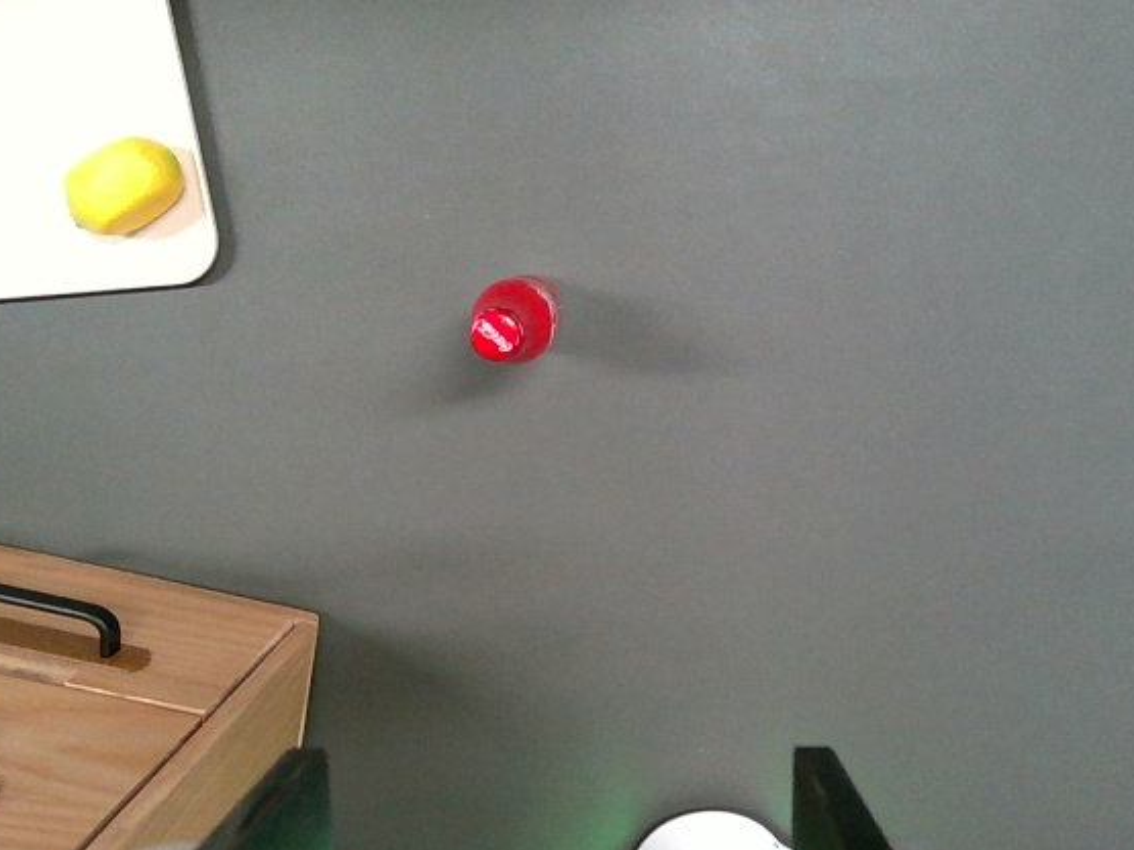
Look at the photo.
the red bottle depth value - 417 mm.
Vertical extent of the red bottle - 176 mm.
